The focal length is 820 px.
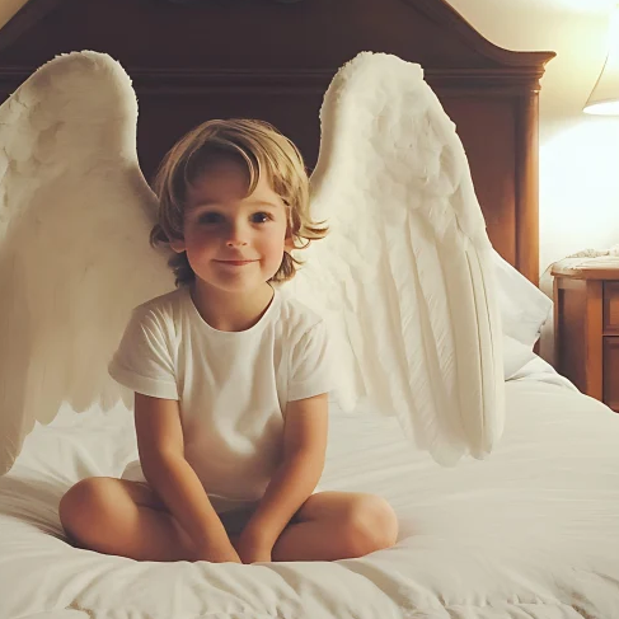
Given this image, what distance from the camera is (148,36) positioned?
2.32 metres

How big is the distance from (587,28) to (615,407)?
4.01ft

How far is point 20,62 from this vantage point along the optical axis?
228cm

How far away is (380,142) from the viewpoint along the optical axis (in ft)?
3.97

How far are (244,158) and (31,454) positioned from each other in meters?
0.67

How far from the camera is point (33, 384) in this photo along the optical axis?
117 cm

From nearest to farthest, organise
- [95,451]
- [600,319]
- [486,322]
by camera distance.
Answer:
[486,322]
[95,451]
[600,319]

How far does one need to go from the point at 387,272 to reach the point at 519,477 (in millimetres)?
345

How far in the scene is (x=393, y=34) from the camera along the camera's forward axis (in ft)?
7.84

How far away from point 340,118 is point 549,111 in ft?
5.41

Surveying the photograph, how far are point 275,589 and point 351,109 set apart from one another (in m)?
0.68

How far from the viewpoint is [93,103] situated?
3.62 ft

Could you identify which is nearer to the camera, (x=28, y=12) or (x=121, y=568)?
(x=121, y=568)

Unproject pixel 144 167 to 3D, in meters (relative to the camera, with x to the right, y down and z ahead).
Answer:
(-0.46, -0.40, 2.26)

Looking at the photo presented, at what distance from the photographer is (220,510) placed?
106cm

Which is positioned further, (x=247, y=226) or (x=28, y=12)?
(x=28, y=12)

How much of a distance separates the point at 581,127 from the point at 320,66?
87cm

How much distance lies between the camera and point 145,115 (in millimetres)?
2280

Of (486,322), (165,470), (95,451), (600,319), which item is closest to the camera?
(165,470)

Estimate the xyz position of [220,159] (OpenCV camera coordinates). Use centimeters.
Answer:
(-11, -18, 100)

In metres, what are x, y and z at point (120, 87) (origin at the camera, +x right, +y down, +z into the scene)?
(-0.26, -0.30, 1.09)

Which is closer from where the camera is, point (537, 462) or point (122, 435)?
point (537, 462)

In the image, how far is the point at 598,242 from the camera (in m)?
2.65
